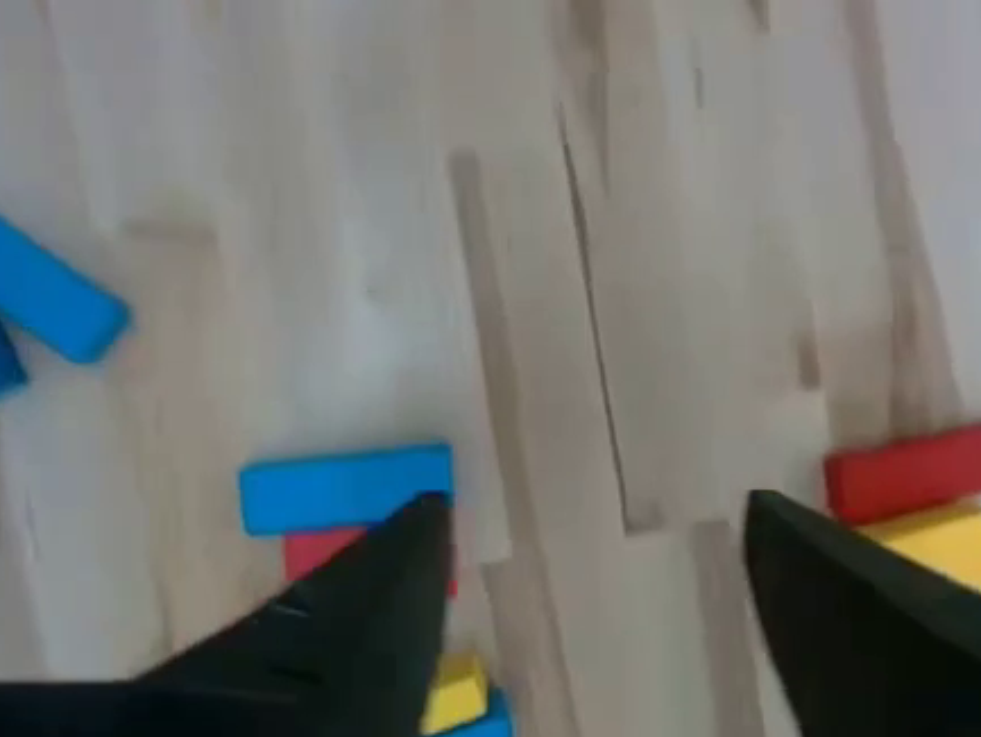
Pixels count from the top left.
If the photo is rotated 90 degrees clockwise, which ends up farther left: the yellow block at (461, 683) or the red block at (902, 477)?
the yellow block
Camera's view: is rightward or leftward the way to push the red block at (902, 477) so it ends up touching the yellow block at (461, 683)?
leftward
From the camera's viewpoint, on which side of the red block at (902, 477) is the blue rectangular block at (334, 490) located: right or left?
left
